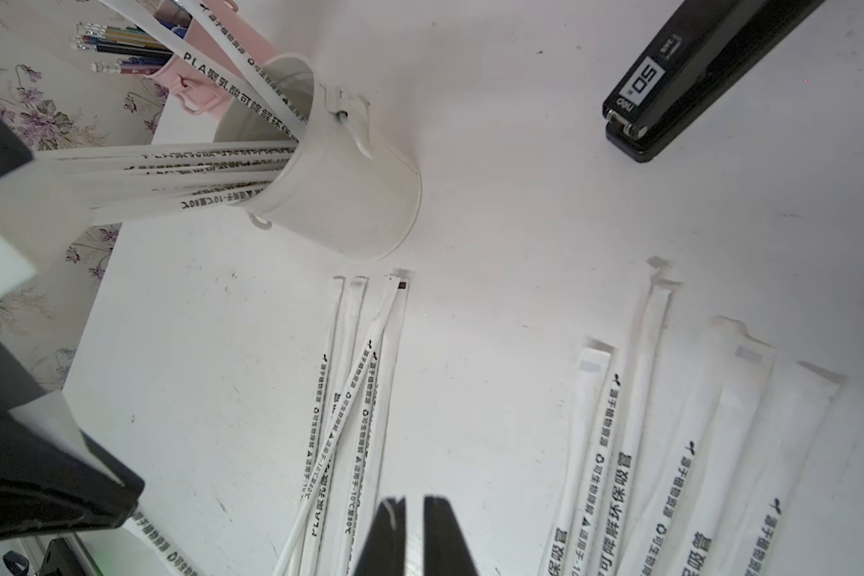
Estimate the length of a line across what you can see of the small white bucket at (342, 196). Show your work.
Real span: about 8.8 cm
Edges: (307, 238), (355, 98)
Apparent span = sqrt((355 - 307)^2 + (238 - 98)^2) = 148 px
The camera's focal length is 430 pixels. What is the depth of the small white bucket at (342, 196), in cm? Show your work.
Depth = focal length * real span / apparent span = 430 * 8.8 / 148 = 25.6 cm
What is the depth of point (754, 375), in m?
0.19
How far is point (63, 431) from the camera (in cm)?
15.1
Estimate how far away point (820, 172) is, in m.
0.20
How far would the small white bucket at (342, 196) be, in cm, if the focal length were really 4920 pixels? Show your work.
Depth = focal length * real span / apparent span = 4920 * 8.8 / 148 = 292.5 cm
